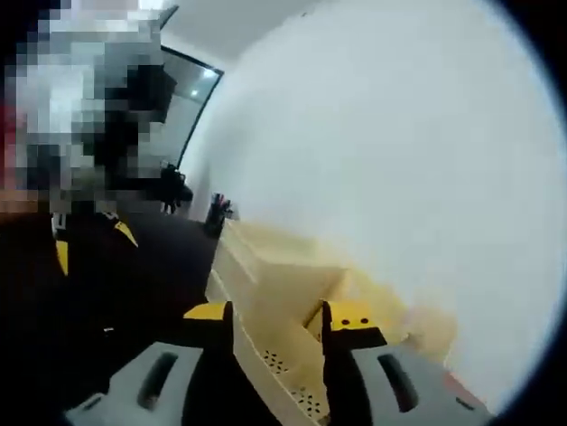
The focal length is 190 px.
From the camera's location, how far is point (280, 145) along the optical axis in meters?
0.603

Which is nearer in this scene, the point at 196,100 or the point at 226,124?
the point at 226,124

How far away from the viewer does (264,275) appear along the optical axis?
188mm

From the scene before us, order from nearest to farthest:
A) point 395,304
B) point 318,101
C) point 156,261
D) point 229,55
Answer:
point 395,304 < point 156,261 < point 318,101 < point 229,55

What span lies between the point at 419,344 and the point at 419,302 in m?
0.087

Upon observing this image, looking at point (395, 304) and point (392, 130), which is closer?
point (395, 304)

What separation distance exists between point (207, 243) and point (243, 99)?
3.094 feet

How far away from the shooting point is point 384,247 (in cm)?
29.8

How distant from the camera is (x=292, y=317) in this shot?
0.771ft

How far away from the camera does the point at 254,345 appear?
0.566ft

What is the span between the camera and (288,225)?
19.33 inches

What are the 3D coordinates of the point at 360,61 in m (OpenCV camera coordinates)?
(0.235, -0.455, 0.409)

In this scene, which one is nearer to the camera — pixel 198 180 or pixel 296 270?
pixel 296 270

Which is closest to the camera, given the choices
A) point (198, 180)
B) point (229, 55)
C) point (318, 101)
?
point (318, 101)

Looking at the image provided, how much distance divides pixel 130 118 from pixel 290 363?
4.080ft

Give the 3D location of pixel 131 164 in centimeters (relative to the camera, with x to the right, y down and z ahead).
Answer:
(-100.5, -32.5, 94.2)

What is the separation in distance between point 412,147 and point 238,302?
15.10 inches

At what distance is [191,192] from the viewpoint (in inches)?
51.44

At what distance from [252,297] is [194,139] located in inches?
83.81

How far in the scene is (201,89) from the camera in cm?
198.9

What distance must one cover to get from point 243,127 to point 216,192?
0.355m

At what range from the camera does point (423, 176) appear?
26.3cm

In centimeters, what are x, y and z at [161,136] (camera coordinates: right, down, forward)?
(-155.9, -98.6, 194.2)
